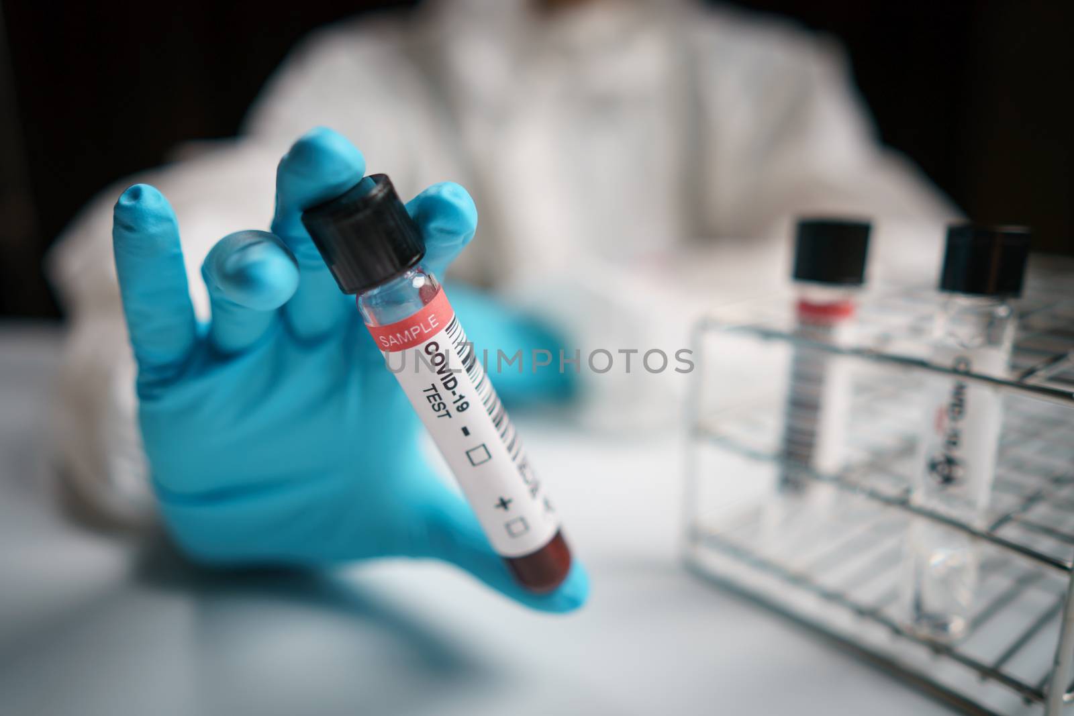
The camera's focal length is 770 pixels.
What size is the white label on tube located at 468,427 along its longest edge?

About 2.2 inches.

How wide is the blue latex glove located at 298,391, so I know how far to open the claw?

About 4.2 inches.

need width of the blood sample tube located at 440,374

About 0.6 inches.

